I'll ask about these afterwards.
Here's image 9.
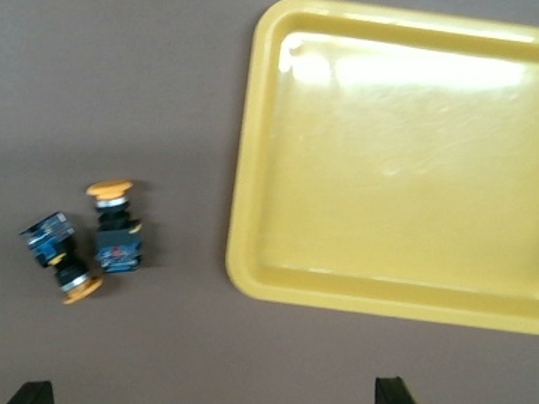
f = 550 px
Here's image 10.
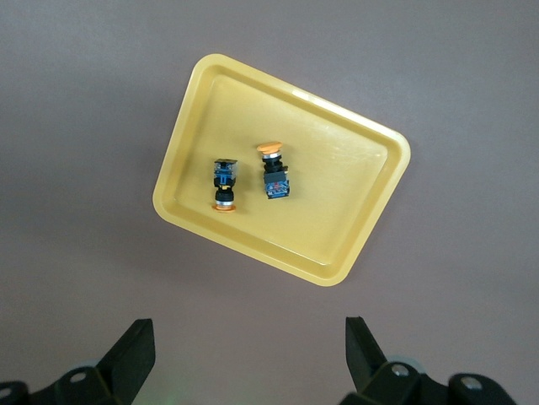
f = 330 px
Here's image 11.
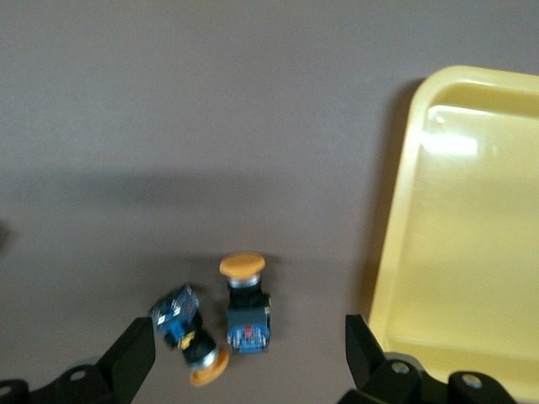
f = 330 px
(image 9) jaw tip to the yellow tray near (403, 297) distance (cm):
36
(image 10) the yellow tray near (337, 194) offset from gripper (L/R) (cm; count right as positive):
12
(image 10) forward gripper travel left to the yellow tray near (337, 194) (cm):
35
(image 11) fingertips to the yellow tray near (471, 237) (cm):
23
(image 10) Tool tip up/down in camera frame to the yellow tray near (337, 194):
up
